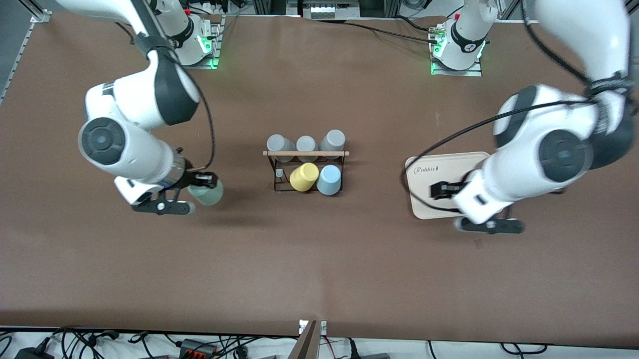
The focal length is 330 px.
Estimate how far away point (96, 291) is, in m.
1.00
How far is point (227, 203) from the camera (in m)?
1.09
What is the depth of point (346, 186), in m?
1.11
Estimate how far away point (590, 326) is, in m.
0.97
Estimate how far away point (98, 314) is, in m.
0.98
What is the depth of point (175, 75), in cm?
53.8
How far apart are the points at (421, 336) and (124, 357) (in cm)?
87.1
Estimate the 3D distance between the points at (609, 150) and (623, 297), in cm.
83.3
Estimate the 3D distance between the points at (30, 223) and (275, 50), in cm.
103.9
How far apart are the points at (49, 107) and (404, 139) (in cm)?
131.9
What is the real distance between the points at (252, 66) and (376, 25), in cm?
53.1
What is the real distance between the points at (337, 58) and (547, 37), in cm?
85.9
